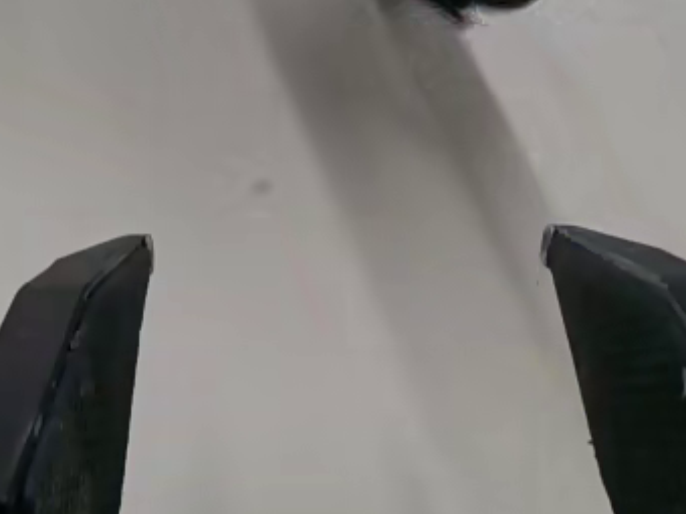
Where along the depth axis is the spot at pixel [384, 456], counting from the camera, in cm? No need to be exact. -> 25 centimeters
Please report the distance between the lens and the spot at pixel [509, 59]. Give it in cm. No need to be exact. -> 35 centimeters
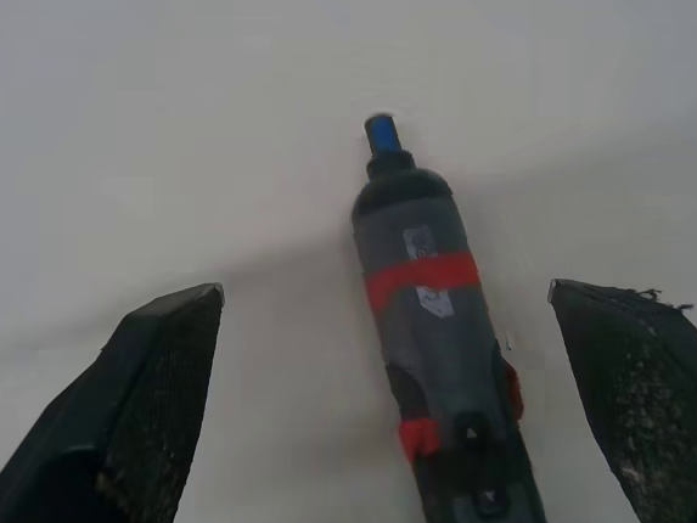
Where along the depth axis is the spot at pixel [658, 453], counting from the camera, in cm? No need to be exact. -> 7 centimeters
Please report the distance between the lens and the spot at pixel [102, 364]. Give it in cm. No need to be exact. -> 7 centimeters
